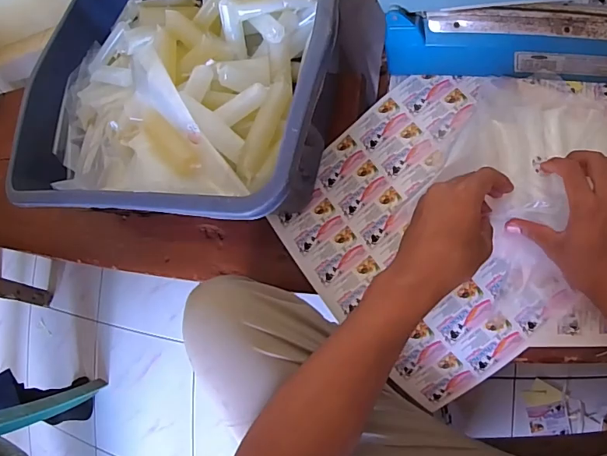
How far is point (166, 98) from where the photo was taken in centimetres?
53.4

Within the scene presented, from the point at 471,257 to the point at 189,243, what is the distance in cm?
37.9

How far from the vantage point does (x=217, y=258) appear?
605 mm

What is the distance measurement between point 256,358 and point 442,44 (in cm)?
37.5

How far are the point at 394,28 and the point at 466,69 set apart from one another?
4.17 inches

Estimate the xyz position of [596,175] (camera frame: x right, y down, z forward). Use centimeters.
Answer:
(26.5, -4.6, 37.5)

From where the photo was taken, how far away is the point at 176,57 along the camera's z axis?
1.919 feet

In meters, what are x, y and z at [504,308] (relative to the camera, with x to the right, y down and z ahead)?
(0.199, 0.085, 0.448)

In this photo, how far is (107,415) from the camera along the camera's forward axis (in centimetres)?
98.3

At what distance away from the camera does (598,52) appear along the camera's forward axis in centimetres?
41.6

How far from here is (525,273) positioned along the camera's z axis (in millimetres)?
436

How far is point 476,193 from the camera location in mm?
395

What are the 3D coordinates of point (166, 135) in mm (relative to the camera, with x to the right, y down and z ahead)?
(-166, -102, 541)

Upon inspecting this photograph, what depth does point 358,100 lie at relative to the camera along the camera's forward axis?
0.592 metres

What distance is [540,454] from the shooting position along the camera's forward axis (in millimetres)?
530

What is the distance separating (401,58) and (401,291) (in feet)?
0.966
